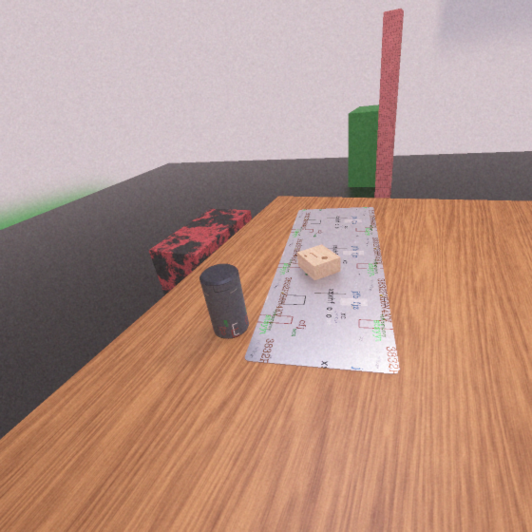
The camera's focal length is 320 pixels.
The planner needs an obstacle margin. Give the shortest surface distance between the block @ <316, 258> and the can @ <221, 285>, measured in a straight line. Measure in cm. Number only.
18

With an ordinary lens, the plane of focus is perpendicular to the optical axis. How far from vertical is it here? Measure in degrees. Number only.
30

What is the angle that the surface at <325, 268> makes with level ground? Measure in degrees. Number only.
89

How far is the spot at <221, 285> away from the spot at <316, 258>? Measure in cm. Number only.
27

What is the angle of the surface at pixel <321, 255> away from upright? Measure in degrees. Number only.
88

